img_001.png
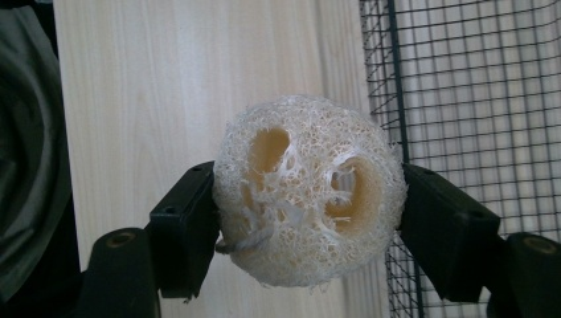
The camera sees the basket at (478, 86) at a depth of 22.3 centimetres.
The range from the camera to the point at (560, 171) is 21.8 centimetres.
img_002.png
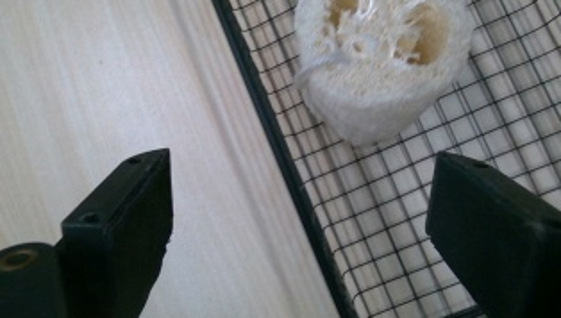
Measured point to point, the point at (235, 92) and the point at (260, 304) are 11.9 centimetres apart.
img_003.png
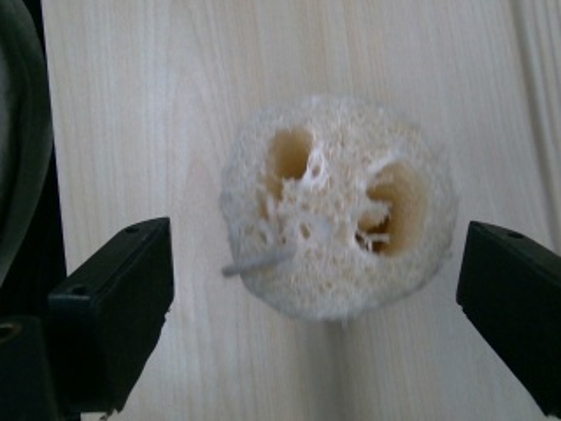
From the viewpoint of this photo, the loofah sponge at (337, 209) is 11.0 centimetres away.
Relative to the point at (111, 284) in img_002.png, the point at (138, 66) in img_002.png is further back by 15.7 centimetres.
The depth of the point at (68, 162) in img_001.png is 32.9 centimetres.
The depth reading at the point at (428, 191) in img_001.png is 7.6 centimetres.
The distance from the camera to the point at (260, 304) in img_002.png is 21.6 centimetres.
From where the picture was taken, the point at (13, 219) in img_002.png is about 23.0 centimetres away.
